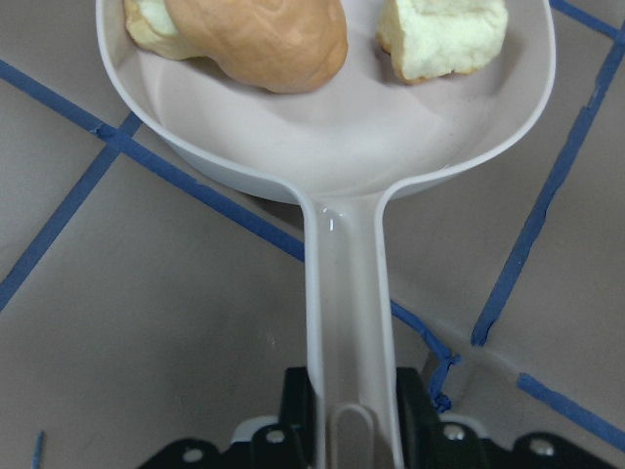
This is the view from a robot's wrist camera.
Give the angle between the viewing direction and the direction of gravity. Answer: 13 degrees
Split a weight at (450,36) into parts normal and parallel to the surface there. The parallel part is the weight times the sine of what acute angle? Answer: 35 degrees
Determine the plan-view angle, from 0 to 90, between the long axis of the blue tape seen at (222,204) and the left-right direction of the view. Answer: 31 degrees
